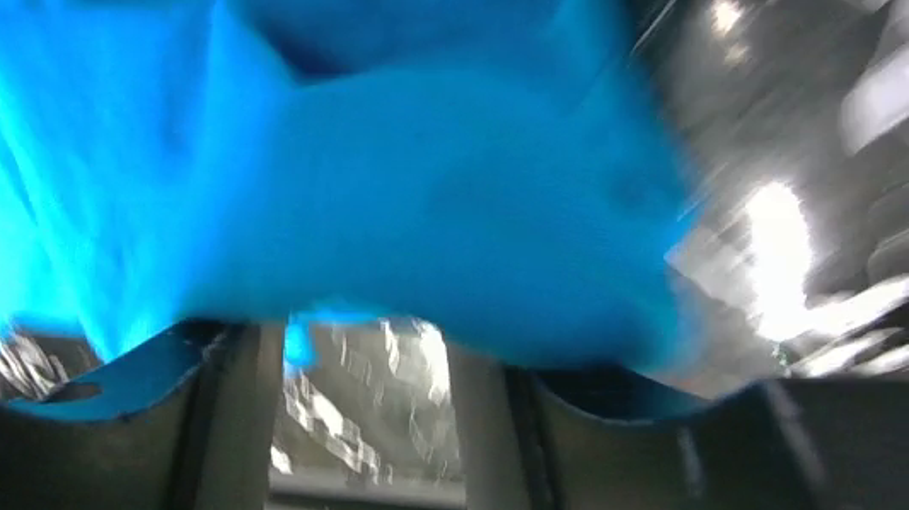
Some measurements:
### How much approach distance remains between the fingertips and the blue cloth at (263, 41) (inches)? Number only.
0.7

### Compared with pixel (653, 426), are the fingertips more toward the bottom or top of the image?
top

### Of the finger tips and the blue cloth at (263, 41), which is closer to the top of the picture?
the blue cloth at (263, 41)

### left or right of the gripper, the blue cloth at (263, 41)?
left

